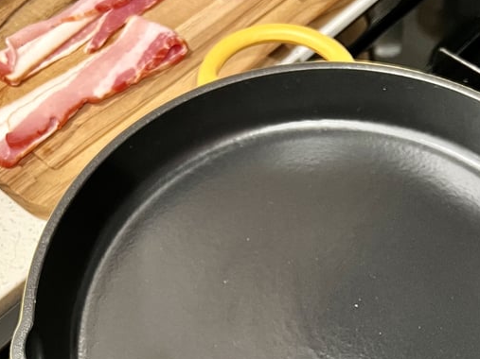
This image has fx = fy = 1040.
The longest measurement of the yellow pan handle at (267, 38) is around 82 mm.
